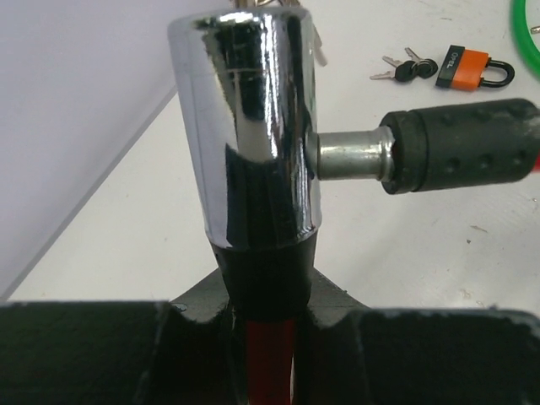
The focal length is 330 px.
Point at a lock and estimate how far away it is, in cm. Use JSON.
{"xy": [464, 65], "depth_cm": 36.1}
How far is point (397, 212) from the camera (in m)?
0.367
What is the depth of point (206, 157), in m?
0.063
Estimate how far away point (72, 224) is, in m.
0.558
